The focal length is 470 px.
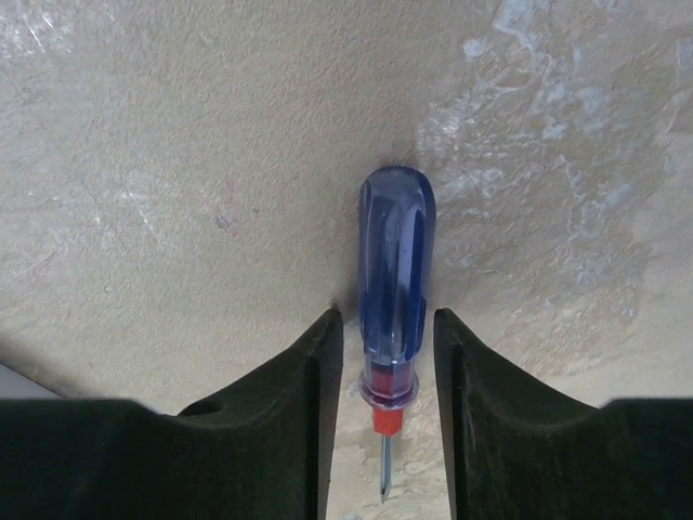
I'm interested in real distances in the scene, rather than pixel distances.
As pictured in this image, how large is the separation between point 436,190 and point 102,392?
130mm

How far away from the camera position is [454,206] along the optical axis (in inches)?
5.12

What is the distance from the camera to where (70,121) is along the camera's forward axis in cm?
10.7

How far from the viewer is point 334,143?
11.6 centimetres

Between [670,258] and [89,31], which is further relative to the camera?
[670,258]

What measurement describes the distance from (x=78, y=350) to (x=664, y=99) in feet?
0.598

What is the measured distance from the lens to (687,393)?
21.2 centimetres

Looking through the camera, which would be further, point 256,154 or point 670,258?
point 670,258

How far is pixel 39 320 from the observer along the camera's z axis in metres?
0.142

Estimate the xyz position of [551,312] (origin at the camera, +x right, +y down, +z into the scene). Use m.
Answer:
(0.074, 0.019, 0.163)

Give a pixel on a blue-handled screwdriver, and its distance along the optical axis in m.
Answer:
[396, 282], 0.125 m

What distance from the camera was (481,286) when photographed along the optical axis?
15.1 cm

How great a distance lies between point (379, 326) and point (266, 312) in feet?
0.121

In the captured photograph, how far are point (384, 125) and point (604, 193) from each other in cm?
7.0

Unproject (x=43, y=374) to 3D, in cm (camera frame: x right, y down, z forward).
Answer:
(-9.5, 3.6, 15.6)

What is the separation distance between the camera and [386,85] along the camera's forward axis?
0.107m

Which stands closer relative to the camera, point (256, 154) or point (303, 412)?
point (303, 412)

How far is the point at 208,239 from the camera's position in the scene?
13.0 centimetres
